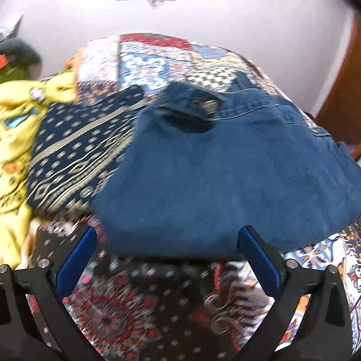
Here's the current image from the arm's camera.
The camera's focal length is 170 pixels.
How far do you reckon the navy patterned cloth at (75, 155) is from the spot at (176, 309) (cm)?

The distance is about 21.3 cm.

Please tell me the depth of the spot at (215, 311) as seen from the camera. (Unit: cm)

It's 11.6 cm away.

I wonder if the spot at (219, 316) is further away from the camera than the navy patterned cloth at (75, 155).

No.

